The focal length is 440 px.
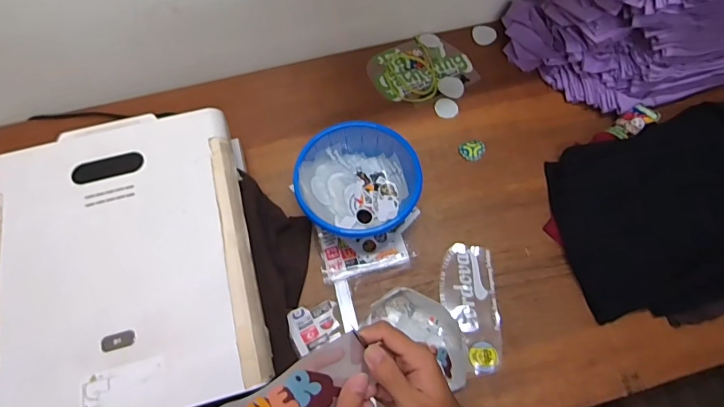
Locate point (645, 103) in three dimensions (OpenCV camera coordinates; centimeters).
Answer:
(63.3, -22.4, 96.7)

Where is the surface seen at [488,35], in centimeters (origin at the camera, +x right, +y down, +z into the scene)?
(31.9, -42.5, 109.8)

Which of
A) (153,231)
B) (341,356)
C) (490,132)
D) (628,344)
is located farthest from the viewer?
(490,132)

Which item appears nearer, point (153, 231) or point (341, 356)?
point (341, 356)

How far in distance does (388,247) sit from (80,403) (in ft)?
1.827

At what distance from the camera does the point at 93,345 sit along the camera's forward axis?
0.653 m

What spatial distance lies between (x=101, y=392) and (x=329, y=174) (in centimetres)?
51.3

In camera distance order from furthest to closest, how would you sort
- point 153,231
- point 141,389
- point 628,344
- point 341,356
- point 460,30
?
point 460,30 → point 628,344 → point 153,231 → point 141,389 → point 341,356

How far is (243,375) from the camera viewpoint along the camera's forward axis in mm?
638

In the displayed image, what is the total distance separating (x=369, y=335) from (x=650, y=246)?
2.368ft

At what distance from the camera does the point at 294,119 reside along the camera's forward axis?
1034 mm

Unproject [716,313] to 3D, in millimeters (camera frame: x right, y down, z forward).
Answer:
(685, 213, 832)

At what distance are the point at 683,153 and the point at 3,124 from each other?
1472mm

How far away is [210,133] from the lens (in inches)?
31.48

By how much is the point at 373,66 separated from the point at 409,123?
0.185 meters

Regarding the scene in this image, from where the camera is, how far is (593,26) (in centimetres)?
87.6

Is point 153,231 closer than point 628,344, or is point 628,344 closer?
point 153,231

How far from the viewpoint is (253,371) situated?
642 mm

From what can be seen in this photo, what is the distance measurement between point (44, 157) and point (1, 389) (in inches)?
14.84

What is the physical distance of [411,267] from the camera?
0.853 m

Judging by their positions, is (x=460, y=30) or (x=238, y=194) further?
(x=460, y=30)

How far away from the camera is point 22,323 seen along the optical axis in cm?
66.3

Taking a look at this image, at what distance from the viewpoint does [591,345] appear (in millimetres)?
810
